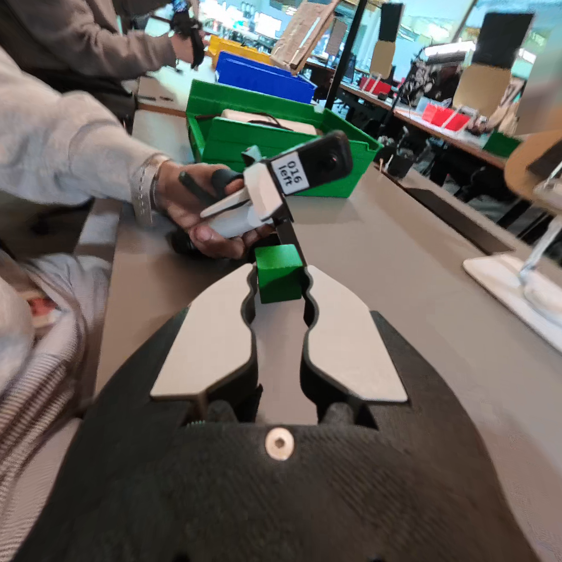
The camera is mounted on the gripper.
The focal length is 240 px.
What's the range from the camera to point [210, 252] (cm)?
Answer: Approximately 23 centimeters.
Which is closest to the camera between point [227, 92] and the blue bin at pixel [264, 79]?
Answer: Point [227, 92].
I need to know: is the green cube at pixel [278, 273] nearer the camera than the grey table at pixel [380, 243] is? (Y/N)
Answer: Y.
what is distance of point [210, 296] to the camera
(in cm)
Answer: Approximately 10 centimeters.
